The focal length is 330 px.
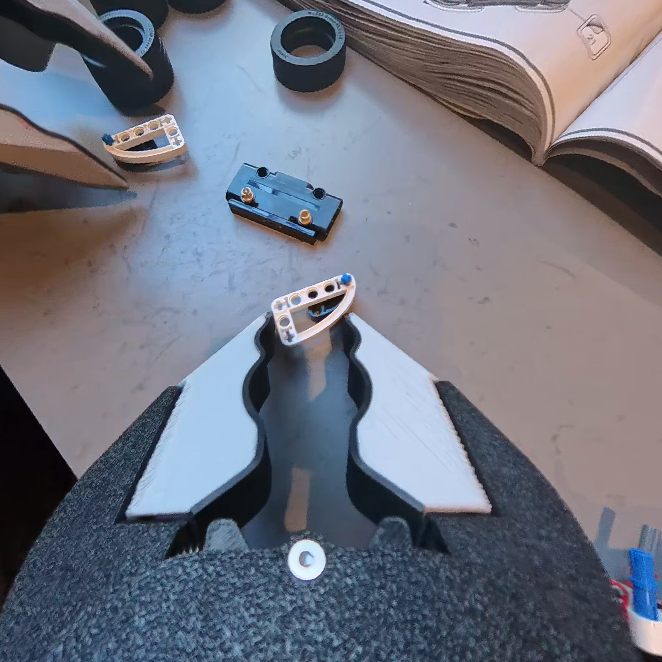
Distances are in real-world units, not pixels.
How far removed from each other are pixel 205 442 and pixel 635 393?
179mm

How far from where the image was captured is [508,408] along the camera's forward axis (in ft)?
0.485

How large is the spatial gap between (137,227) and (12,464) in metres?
0.174

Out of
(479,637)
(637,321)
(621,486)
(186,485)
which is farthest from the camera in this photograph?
(637,321)

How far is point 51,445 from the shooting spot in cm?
22.2

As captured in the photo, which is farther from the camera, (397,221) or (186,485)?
(397,221)

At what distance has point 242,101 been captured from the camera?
0.196 metres

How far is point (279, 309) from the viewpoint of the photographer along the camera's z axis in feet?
0.501

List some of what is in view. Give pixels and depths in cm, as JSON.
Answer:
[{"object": "block", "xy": [285, 202], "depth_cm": 16.8}]

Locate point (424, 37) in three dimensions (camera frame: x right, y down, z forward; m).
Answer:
(0.046, -0.147, 0.179)

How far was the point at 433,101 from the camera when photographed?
0.198 m

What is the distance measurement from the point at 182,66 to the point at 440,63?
0.491 ft

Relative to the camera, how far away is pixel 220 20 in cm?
21.5

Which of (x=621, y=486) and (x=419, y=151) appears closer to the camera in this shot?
(x=621, y=486)

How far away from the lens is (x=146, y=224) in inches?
6.73

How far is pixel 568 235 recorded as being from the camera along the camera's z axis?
0.174 metres

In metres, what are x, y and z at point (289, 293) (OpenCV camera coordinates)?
(-0.020, -0.016, 0.149)

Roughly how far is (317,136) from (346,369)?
0.133 metres
